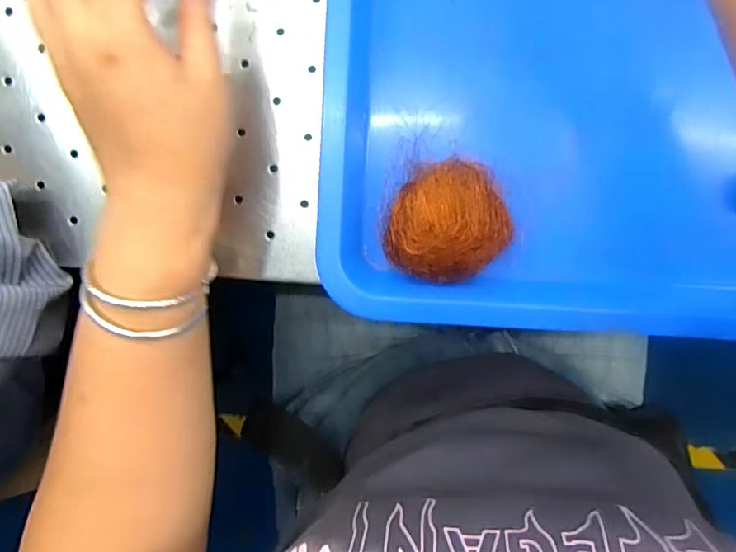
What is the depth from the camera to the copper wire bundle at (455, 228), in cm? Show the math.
Edge pixels: (384, 225), (513, 225)
Actual size parallel to the image plane: about 7.2 cm
Apparent size = 513 - 384 = 129 px
Focal length: about 510 px
Depth = focal length * actual size / apparent size = 510 * 7.2 / 129 = 28.5 cm
